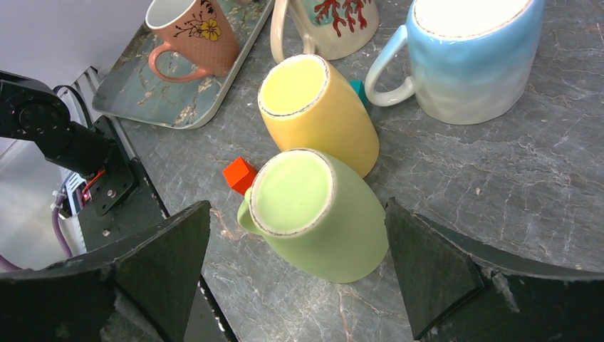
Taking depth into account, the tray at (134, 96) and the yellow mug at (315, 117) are 420mm apart.
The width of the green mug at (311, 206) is 70mm.
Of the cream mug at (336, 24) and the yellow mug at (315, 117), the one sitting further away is the cream mug.
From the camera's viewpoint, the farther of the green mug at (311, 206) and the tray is the tray.
